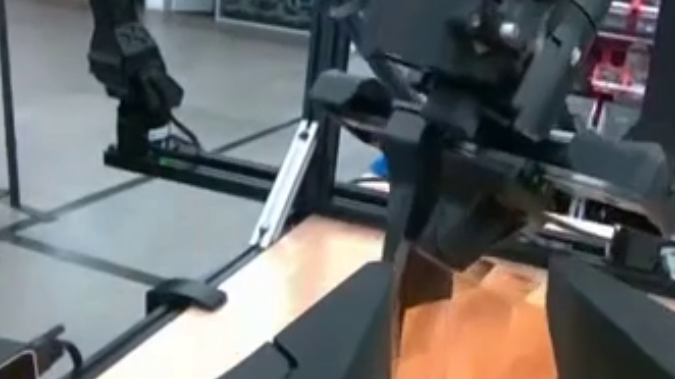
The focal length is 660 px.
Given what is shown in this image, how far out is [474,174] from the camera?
0.276 m

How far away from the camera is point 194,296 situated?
555mm

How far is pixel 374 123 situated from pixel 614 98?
203.9 centimetres

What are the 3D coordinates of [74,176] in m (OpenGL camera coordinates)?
(-1.259, 0.066, -3.331)

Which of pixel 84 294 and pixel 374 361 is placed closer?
pixel 374 361

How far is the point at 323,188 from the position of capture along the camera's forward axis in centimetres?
76.4

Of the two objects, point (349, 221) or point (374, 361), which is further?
point (349, 221)

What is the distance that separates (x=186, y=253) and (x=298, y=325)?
2.644 m

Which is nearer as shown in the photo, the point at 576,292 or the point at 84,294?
the point at 576,292

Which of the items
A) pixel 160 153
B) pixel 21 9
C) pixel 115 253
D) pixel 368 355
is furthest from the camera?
pixel 21 9

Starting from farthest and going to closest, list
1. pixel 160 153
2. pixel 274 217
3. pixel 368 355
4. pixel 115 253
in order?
pixel 115 253 > pixel 160 153 > pixel 274 217 > pixel 368 355

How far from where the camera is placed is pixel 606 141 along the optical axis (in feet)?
0.781

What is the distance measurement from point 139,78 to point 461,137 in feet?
1.996

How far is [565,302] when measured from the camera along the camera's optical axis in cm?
9.4

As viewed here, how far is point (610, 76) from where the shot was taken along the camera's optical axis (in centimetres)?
214.3

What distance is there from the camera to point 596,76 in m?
2.160

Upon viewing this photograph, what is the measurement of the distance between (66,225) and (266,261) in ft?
7.884

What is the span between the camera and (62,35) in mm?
4674

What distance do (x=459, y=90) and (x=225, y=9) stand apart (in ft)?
17.236

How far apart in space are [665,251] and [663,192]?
51.4 centimetres

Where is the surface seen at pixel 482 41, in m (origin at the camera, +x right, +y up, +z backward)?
(0.056, 0.056, -0.247)

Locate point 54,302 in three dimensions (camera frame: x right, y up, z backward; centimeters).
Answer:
(-90.5, -36.4, -223.4)

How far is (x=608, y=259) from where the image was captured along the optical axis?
673mm
